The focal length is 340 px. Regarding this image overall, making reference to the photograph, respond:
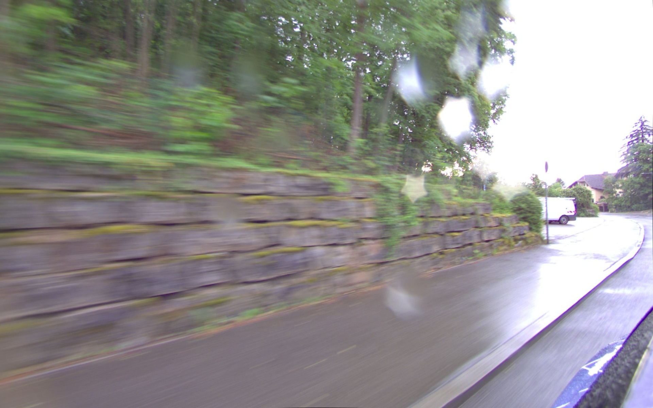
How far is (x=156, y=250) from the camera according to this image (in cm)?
375

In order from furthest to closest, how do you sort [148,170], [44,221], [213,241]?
[213,241]
[148,170]
[44,221]

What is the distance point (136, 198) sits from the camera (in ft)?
11.8

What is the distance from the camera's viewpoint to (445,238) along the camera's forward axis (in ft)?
25.4

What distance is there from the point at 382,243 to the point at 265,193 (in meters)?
2.49

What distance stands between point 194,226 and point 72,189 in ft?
3.99

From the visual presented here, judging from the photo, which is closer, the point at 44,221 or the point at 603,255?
the point at 44,221

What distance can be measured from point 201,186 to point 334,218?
2.21 meters

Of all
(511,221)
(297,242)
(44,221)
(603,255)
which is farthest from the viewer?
(511,221)

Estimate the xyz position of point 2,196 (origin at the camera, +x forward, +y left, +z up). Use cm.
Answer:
(295, 279, 4)

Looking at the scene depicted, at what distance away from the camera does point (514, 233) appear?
34.5ft

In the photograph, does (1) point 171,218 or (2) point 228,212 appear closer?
(1) point 171,218

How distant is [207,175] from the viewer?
13.7ft

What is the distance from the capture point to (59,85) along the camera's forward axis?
11.7ft

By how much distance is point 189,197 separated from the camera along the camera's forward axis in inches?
165

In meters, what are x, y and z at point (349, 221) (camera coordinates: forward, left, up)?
(5.58, -0.45, -0.35)

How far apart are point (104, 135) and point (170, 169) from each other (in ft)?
3.77

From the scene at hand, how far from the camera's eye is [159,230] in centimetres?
367

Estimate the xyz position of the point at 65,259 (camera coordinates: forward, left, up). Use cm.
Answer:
(308, 235, -52)

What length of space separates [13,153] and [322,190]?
3.74 m

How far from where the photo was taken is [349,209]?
18.9ft

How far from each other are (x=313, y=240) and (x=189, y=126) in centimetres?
229

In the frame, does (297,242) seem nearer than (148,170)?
No
